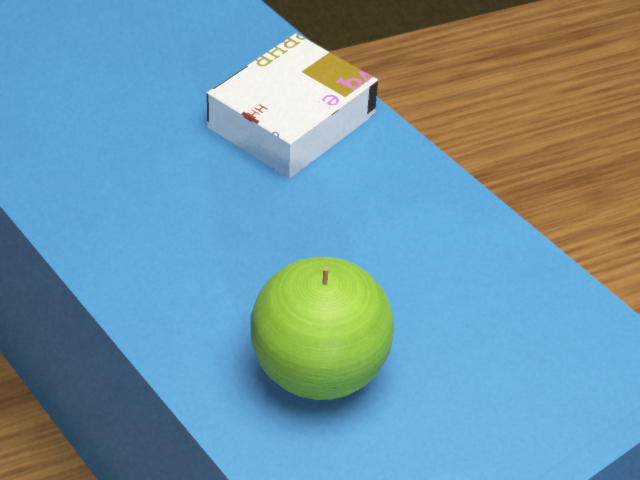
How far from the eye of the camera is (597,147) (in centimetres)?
109.6

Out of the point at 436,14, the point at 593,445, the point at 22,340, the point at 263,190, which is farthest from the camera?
the point at 436,14

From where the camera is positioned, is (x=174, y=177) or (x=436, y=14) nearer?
(x=174, y=177)

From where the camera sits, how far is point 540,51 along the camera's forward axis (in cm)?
118.6

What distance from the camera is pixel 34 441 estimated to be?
86.5cm

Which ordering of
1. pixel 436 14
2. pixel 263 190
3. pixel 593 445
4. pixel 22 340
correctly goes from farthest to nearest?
pixel 436 14
pixel 22 340
pixel 263 190
pixel 593 445

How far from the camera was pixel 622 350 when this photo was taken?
0.695m

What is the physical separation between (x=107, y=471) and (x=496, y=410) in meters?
0.277

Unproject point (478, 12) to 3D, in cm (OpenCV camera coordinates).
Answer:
(30.6, -43.9, 247.9)

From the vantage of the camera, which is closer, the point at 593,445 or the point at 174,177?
the point at 593,445

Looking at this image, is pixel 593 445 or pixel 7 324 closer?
pixel 593 445

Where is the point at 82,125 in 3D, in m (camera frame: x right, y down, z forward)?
(-0.148, -0.072, 0.804)

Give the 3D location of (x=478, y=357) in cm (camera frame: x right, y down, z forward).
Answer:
(8.5, 6.3, 68.8)

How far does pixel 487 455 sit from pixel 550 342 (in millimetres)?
85

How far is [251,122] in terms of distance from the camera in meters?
0.771

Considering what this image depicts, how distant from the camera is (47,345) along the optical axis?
80.1 centimetres

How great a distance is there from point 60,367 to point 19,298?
0.169 feet

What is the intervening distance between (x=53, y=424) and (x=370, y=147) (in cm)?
29.0

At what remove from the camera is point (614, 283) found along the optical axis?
0.987 m

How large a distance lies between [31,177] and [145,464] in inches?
7.25

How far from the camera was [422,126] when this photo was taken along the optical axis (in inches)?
43.53

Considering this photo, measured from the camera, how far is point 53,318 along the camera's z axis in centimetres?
76.3

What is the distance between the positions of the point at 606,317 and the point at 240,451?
0.721 feet
